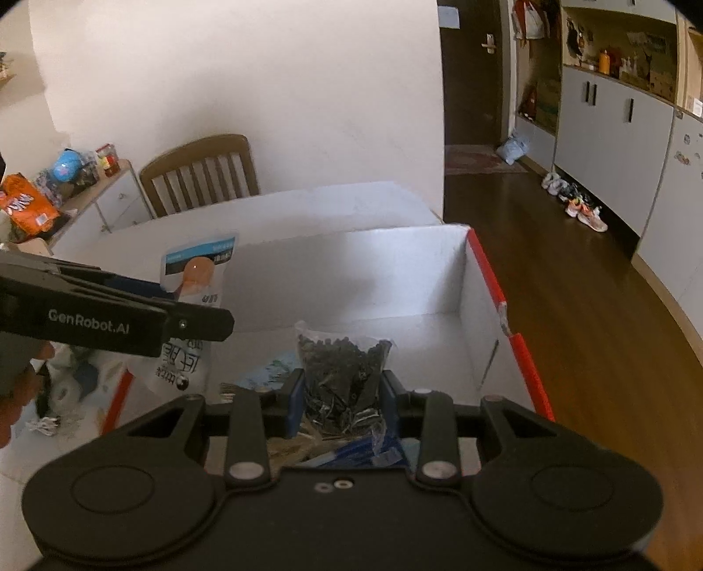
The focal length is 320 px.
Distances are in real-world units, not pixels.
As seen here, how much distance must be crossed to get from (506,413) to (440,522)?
45 mm

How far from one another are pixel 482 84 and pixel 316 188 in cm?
243.6

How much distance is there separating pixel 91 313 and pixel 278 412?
0.078m

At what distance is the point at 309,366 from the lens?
0.131 meters

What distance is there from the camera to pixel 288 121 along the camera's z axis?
1.009 m

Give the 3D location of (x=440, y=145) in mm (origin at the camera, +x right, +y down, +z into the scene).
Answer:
(360, -587, 1101)

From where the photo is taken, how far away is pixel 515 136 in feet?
7.031

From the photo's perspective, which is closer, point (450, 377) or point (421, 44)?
point (450, 377)

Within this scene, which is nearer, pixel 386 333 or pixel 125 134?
pixel 386 333

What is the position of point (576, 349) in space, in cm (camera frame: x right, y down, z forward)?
(89.1, 18.6, 102.1)

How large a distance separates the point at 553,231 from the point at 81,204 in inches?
86.87

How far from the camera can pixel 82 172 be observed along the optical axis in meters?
0.922

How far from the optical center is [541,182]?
1.977 m

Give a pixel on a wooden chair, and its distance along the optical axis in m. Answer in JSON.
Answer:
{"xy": [202, 175], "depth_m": 1.071}

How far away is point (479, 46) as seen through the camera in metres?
1.810

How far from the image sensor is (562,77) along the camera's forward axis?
1.335 m

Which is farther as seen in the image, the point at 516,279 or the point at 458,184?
the point at 458,184

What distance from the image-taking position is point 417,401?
9.5cm
